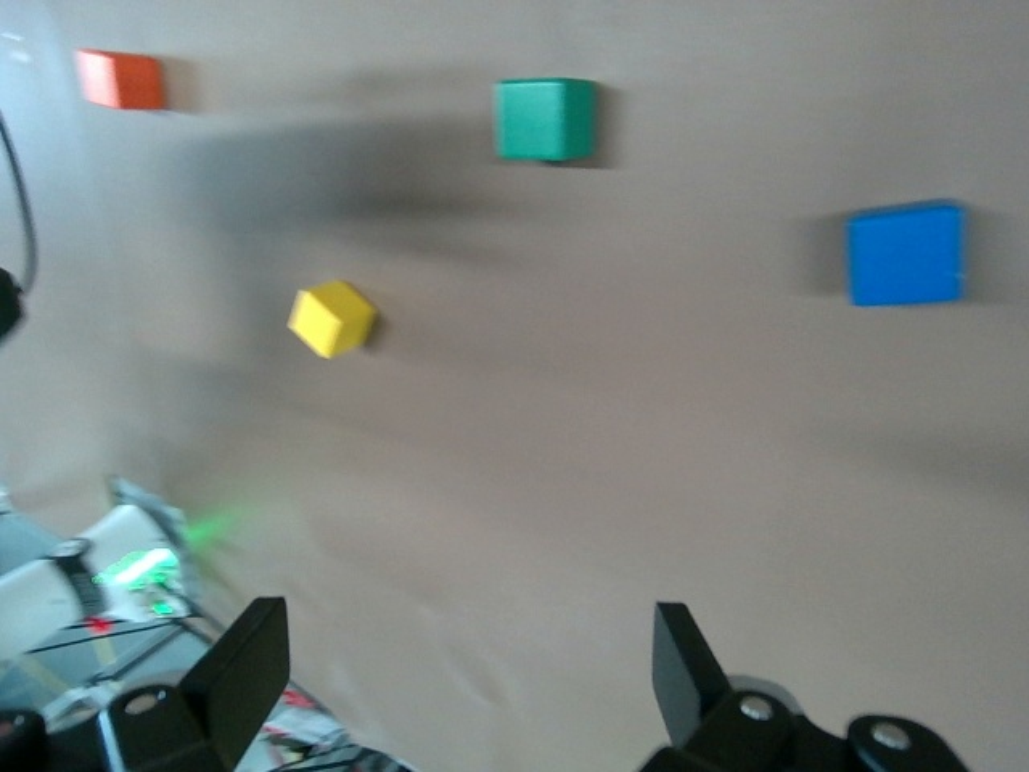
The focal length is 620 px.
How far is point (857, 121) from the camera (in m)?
0.36
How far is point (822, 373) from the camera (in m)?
0.42
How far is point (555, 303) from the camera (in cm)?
50.5
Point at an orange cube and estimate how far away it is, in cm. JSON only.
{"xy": [122, 81], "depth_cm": 62.1}
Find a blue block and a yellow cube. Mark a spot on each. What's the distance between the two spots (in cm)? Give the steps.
Blue block: pixel (906, 248), depth ≈ 33.0 cm
Yellow cube: pixel (330, 317), depth ≈ 57.8 cm
Difference in the image plane ≈ 38.2 cm
Depth difference = 57.8 - 33.0 = 24.8 cm
Straight-line distance = √(difference in the image plane² + depth difference²) = √(38.2² + 24.8²) = 45.5 cm
